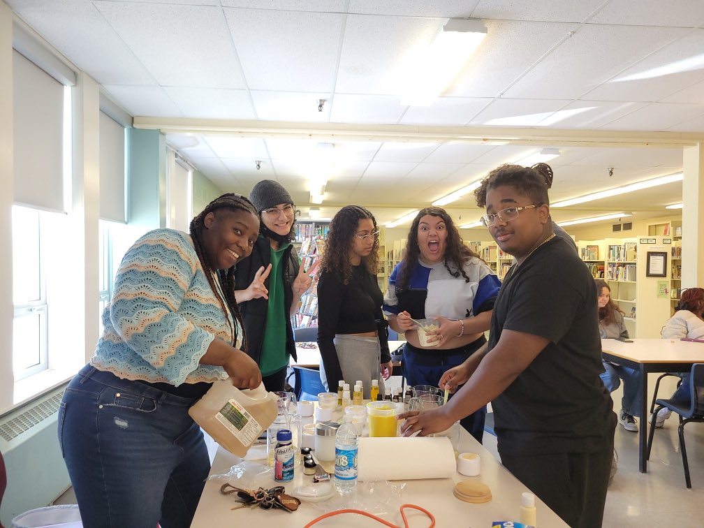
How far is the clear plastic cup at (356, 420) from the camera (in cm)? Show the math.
Endpoints: (358, 405), (358, 436)
Actual span ≈ 12.0 cm
Span in pixels = 436 - 405 = 31 px
Focal length ≈ 460 px
Distance = focal length · actual span / span in pixels = 460 · 12.0 / 31 = 178.1 cm
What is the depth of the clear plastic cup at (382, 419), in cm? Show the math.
Endpoints: (382, 400), (382, 437)
Actual span ≈ 12.9 cm
Span in pixels = 437 - 400 = 37 px
Distance = focal length · actual span / span in pixels = 460 · 12.9 / 37 = 160.4 cm
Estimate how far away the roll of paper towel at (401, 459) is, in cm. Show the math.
Endpoints: (358, 459), (455, 459)
Actual span ≈ 29.4 cm
Span in pixels = 455 - 358 = 97 px
Distance = focal length · actual span / span in pixels = 460 · 29.4 / 97 = 139.4 cm
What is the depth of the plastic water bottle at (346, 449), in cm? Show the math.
Endpoints: (348, 416), (345, 493)
Actual span ≈ 21.9 cm
Span in pixels = √((348 - 345)² + (493 - 416)²) = 77 px
Distance = focal length · actual span / span in pixels = 460 · 21.9 / 77 = 130.8 cm
